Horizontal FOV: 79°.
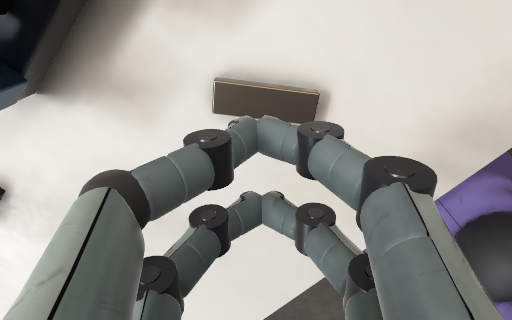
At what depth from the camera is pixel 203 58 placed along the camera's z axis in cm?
25.9

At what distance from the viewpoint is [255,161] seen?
0.305 meters

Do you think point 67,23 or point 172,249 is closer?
point 172,249

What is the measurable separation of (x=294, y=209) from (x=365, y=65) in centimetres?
18.1

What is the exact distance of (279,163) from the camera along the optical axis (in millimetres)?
306

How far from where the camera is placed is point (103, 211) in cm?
6.8

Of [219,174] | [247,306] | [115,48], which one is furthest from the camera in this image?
[247,306]

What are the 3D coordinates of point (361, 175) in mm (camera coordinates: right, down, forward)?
(28, 4, 84)

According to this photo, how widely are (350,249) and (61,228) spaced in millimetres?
87

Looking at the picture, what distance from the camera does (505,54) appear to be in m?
0.254

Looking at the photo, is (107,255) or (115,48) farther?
(115,48)

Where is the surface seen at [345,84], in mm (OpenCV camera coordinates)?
(77, -65, 268)

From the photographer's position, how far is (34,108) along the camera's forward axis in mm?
283

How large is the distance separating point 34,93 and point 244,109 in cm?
18.5

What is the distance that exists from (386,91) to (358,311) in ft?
0.738

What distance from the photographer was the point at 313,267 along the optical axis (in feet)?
1.221

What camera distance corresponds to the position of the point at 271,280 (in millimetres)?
384

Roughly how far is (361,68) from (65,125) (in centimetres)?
27.1

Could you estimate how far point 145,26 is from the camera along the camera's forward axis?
248mm

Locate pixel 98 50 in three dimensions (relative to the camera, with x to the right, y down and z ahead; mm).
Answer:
(-130, -91, 258)

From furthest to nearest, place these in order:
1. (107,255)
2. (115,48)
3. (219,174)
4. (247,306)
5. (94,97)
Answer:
(247,306) > (94,97) > (115,48) > (219,174) > (107,255)

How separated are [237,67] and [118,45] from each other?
99 millimetres
